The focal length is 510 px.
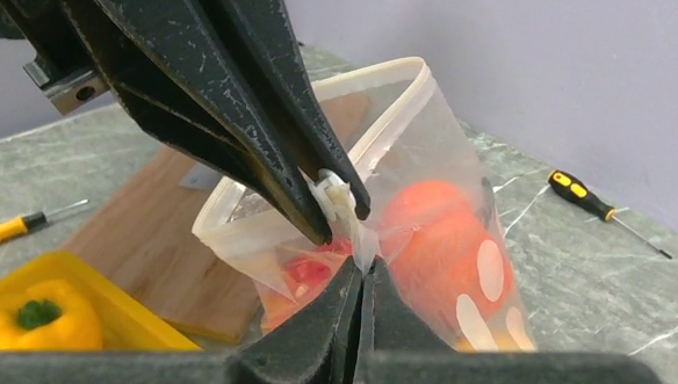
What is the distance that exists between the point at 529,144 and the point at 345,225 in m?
0.556

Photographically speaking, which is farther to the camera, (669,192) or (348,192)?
(669,192)

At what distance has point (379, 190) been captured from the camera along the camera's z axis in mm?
187

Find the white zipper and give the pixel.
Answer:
[391,121]

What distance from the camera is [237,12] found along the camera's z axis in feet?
0.430

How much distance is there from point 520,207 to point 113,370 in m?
0.580

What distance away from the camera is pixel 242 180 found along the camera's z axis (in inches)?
6.66

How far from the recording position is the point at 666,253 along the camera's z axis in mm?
502

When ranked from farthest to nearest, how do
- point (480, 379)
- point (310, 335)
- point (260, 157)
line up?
point (260, 157)
point (310, 335)
point (480, 379)

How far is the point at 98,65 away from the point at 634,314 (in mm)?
475

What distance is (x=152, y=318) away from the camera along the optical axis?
15.47 inches

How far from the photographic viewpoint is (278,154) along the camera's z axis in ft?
0.472

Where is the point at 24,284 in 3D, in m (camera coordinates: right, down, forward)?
(-0.255, 0.076, 0.430)

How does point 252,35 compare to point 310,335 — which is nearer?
point 310,335

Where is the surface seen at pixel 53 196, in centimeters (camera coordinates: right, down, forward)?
(-33.0, 0.6, 61.5)

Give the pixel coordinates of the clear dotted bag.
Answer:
[409, 156]

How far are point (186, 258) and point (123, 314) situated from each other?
11.2 cm

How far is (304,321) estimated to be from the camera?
0.095m

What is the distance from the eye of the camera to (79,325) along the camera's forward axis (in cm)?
37.8
